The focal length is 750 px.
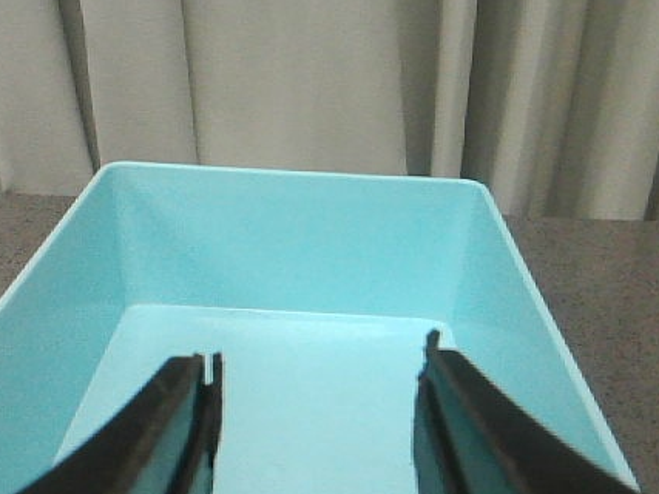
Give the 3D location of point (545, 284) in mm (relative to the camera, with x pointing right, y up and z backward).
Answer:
(163, -28, -577)

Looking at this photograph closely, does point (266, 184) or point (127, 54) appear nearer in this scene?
point (266, 184)

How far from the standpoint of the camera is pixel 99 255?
1.459 ft

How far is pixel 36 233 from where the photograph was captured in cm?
60.1

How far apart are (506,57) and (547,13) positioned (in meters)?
0.050

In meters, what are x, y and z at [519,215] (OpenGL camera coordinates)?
(0.176, 0.030, -0.709)

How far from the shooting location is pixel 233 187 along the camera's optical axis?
0.472 m

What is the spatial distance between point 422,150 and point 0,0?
0.369 meters

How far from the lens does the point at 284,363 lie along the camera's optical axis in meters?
0.463

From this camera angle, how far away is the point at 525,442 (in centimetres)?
8.7

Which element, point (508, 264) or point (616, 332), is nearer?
point (508, 264)

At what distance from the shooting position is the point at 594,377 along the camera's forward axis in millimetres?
474

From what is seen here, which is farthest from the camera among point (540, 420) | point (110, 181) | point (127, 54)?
point (127, 54)

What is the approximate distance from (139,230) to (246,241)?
6.9 cm

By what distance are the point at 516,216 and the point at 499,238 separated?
0.283m

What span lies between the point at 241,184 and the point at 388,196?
0.302 ft

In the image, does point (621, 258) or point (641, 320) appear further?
point (621, 258)

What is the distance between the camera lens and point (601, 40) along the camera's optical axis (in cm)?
65.9

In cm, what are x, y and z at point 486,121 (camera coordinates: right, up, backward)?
(14.2, 11.4, -68.5)

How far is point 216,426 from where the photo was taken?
0.393ft

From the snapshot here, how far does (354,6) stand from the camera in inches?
23.63

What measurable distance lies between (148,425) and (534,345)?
0.899ft

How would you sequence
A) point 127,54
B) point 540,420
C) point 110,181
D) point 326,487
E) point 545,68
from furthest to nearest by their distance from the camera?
point 545,68 → point 127,54 → point 110,181 → point 326,487 → point 540,420
